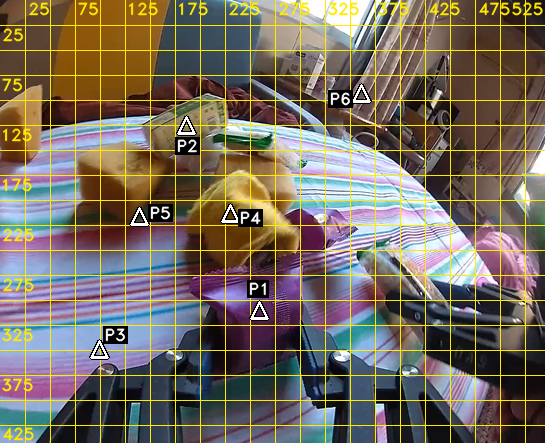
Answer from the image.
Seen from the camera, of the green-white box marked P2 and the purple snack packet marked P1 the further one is the green-white box.
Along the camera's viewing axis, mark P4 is one hundred seventeen millimetres out.
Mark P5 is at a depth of one hundred fifty-six millimetres.
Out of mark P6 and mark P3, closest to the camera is mark P3.
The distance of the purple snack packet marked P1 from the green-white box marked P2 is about one hundred sixty-two millimetres.
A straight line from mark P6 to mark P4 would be one thousand six hundred eleven millimetres long.
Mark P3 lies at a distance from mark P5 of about one hundred three millimetres.
